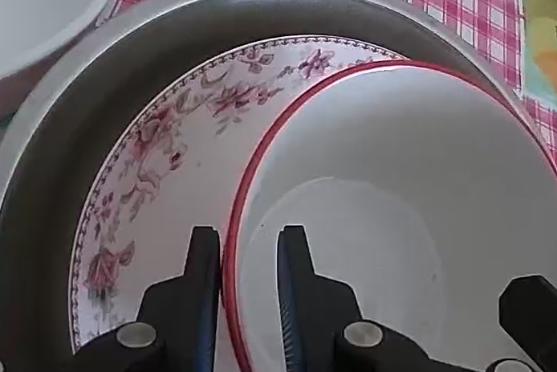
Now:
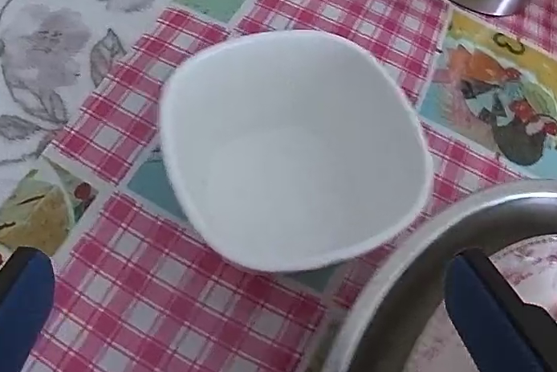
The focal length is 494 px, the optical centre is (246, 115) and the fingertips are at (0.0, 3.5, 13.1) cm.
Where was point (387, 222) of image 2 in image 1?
[52, 32]
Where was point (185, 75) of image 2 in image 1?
out of view
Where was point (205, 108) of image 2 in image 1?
out of view
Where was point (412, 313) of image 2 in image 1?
[97, 145]
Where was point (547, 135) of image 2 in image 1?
out of view
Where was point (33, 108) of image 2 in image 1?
out of view
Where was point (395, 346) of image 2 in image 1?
[81, 185]
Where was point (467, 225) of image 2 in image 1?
[164, 29]
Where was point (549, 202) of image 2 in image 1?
out of view
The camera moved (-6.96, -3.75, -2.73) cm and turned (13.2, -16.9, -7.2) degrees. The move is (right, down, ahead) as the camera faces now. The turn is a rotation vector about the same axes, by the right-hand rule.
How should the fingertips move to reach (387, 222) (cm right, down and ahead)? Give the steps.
Same point in image 1: (52, 32)
Lens distortion: too large to triangulate
Depth ~ 18.8 cm
Right of the camera ~ 5.6 cm
Down from the camera ~ 4.2 cm
Offset = (right, down, depth) - fingertips = (5.6, 4.2, 18.8) - (0.0, 3.5, 13.1) = (5.6, 0.7, 5.7) cm
Is that point where the fingertips would close? no
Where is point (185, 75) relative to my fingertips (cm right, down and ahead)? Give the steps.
Same point in image 1: out of view, so can't triangulate
Depth ~ 21.5 cm
Right of the camera = (x - centre x) * depth / focal length = (185 - 246) * 21.5 / 494 = -2.7 cm
Down from the camera = (y - centre y) * depth / focal length = (75 - 115) * 21.5 / 494 = -1.7 cm
Offset = (right, down, depth) - fingertips = (-2.7, -1.7, 21.5) - (0.0, 3.5, 13.1) = (-2.7, -5.2, 8.4) cm
Is that point where the fingertips would close? no
